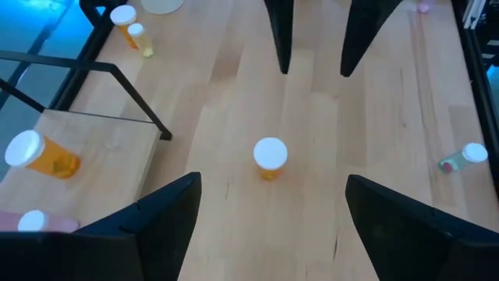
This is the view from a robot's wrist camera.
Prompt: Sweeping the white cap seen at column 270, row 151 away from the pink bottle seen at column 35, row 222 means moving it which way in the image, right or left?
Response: right

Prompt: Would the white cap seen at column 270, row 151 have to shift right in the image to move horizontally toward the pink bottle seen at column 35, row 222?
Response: no

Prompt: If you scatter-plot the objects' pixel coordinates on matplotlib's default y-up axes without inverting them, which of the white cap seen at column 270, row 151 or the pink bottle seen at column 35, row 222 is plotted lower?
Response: the white cap

